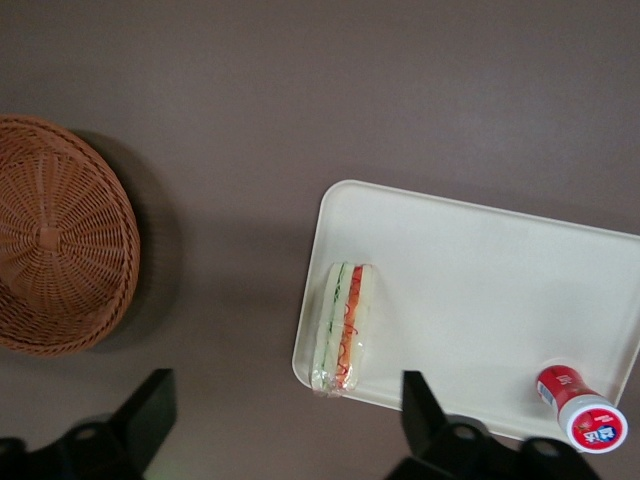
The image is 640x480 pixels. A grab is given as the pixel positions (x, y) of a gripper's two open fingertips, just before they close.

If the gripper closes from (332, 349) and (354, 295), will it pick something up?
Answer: No

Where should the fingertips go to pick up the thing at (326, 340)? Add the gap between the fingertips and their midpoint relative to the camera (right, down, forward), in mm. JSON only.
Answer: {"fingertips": [[312, 335], [370, 345]], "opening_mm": 71, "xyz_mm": [22, 115, 468]}

